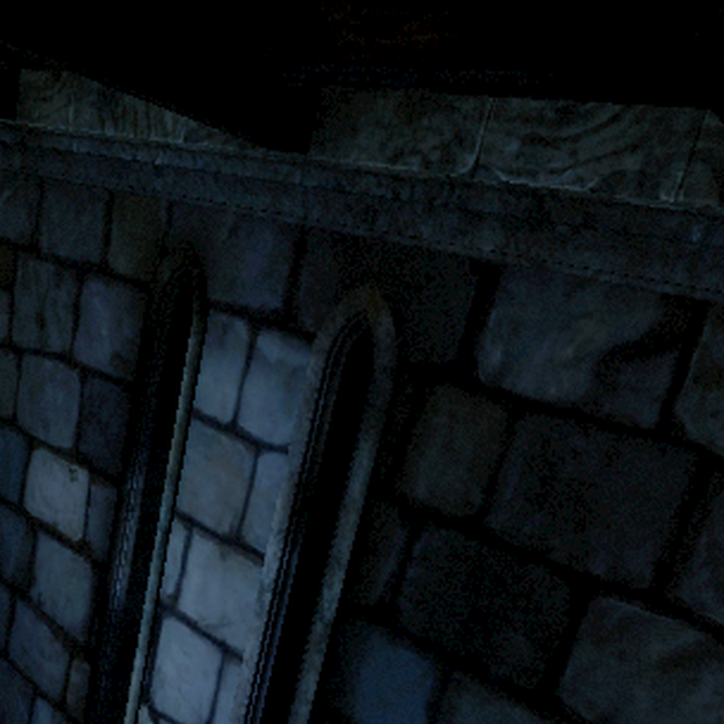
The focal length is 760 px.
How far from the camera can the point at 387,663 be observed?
2.62 metres

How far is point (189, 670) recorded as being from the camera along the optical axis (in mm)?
3202

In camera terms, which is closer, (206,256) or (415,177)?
(415,177)

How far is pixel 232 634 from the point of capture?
3.06m

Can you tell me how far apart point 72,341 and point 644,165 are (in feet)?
8.92

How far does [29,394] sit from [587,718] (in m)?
3.16

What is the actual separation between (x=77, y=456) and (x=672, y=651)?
9.35ft

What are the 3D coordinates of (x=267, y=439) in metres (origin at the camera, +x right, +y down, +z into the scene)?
(-0.38, 0.32, 3.00)

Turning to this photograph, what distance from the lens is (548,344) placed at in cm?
239

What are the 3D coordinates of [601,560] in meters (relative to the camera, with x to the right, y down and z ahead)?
(0.70, 0.59, 2.24)

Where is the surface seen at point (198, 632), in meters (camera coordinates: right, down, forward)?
(-0.73, 1.19, 3.17)

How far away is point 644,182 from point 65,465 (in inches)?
116

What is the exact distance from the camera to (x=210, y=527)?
10.4ft

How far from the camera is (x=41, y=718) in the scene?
152 inches

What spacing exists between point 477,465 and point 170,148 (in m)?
1.80

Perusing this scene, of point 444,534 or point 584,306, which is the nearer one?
point 584,306

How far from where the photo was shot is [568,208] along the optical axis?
230 centimetres

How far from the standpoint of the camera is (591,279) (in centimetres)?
233

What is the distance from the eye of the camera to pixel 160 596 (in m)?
3.33

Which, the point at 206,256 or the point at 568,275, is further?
the point at 206,256

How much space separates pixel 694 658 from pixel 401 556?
972 millimetres

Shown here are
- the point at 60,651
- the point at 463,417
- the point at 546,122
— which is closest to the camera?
the point at 546,122

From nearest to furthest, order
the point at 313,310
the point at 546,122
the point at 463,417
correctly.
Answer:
the point at 546,122 < the point at 463,417 < the point at 313,310
